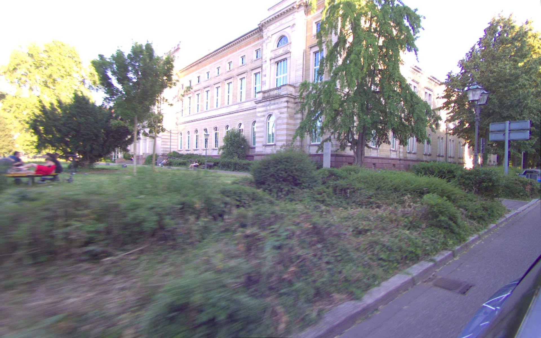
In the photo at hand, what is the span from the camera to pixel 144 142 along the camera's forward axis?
60655mm

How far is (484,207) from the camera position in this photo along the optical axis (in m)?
6.76

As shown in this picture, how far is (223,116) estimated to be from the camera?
42.7 meters

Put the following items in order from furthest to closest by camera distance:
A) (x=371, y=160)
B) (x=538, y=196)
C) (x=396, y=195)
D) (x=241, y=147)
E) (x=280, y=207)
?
1. (x=241, y=147)
2. (x=371, y=160)
3. (x=538, y=196)
4. (x=396, y=195)
5. (x=280, y=207)

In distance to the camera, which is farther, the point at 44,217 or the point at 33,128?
the point at 33,128

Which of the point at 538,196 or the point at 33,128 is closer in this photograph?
the point at 538,196

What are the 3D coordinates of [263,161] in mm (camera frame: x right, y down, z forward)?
(-109, -127, 8376)

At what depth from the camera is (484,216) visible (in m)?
6.79

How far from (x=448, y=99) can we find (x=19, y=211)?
98.3 feet

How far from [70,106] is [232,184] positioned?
1930 centimetres

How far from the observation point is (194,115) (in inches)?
1972

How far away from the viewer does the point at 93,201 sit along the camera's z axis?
3.69m

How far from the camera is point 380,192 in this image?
8.11 meters

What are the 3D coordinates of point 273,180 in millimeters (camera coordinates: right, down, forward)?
(190, 421, 8263)

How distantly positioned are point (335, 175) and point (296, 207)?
11.6 feet

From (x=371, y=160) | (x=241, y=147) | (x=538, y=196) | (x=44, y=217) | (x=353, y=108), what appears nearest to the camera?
(x=44, y=217)

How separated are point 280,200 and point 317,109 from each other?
15341 millimetres

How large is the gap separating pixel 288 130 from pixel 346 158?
6687mm

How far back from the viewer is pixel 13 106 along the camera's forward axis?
7591 cm

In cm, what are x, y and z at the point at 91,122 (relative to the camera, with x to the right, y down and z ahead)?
(-1265, -303, 2013)

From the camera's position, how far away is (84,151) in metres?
22.0

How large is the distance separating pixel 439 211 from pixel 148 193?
5.06 meters

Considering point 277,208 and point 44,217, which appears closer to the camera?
point 44,217
